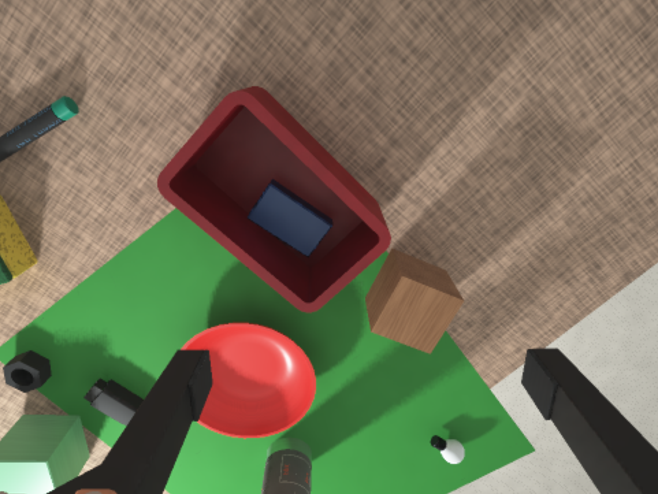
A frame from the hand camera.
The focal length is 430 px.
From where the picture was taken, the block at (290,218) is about 0.336 m away.
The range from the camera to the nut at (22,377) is 0.408 m.
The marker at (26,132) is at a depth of 0.315 m.
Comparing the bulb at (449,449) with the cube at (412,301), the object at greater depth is the bulb.
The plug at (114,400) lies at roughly 0.407 m from the camera.
